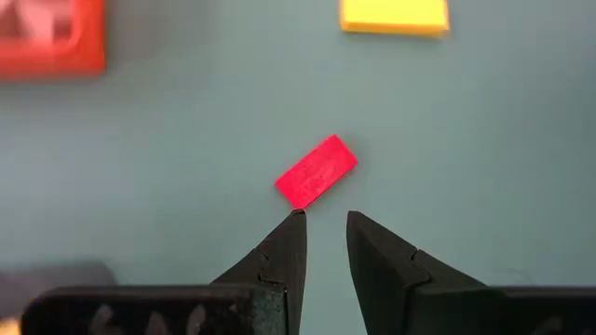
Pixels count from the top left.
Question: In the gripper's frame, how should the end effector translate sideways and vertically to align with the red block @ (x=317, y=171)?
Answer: right: 0.2 cm, down: 2.4 cm

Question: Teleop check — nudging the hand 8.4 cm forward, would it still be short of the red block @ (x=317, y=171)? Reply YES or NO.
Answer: YES

